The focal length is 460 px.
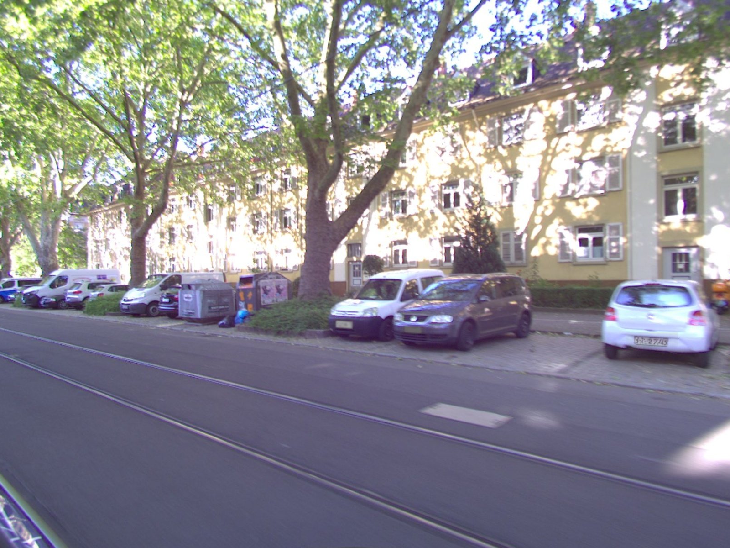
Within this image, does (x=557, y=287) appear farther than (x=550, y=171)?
No

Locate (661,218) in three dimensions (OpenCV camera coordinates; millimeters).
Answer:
(11963, -2168, 18568)

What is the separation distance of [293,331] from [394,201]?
16708mm

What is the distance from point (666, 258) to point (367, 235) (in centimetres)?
1549

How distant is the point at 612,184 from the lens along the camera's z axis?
1981 centimetres

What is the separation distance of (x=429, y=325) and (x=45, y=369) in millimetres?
7177

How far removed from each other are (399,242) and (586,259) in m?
13.4

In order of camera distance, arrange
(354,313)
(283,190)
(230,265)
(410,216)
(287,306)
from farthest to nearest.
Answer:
(230,265)
(283,190)
(410,216)
(287,306)
(354,313)

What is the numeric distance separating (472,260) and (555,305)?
403cm

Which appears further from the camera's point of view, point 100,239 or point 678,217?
point 100,239

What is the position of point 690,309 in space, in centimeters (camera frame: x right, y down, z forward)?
(546, 57, 775)

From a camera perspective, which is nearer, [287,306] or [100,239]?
[287,306]

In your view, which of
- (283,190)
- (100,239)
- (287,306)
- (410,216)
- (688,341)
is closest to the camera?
(688,341)

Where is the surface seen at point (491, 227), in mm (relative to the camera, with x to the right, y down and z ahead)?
(5805, -2088, 20962)

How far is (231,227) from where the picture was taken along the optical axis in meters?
38.6

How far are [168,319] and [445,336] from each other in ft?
43.6

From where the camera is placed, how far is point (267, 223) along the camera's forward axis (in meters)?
34.9

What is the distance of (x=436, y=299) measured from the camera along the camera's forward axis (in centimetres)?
1030

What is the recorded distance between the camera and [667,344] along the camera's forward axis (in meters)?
7.79

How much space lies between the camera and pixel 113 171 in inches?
1577

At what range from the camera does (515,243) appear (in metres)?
22.5

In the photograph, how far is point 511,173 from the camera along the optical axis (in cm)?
2442

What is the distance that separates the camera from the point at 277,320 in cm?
1315
